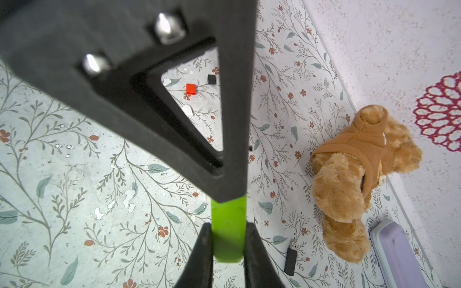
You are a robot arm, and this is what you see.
> For a loop over y counting up from 0 in top-left-origin pixel coordinates, which is reached first, the black drive at 290,257 or the green drive at 228,212?
the green drive
> Starting at the red cap at 191,89 in the picture, which horizontal direction leads toward the black drive at 290,257, left or right?
right
> To guide a person at the camera from the black drive at 290,257 to the red cap at 191,89, do I say go right or left?
left
> With one ping from a sonar on the camera, would it pick up the echo off the green drive at 228,212 before the one off the black drive at 290,257?
yes
> After a quarter turn clockwise of the image, which of the green drive at 228,212 or the red cap at 191,89 lies closer to the left edge?
the green drive
> If depth keying removed only the more distant of the red cap at 191,89 and the green drive at 228,212, would the green drive at 228,212 stay in the picture?
yes
